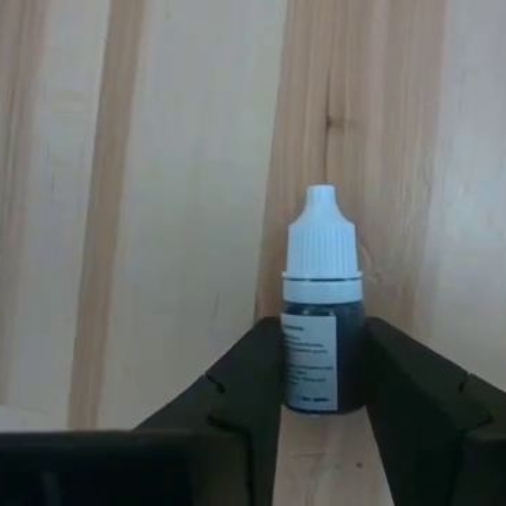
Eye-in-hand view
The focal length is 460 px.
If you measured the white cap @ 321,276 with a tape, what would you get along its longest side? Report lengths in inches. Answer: 1.0
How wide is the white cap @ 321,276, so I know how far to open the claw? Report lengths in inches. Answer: 0.6
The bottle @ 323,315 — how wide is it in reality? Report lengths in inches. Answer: 0.7
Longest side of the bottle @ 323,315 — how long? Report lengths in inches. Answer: 1.9
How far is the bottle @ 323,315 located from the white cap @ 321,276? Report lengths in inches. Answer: 0.3
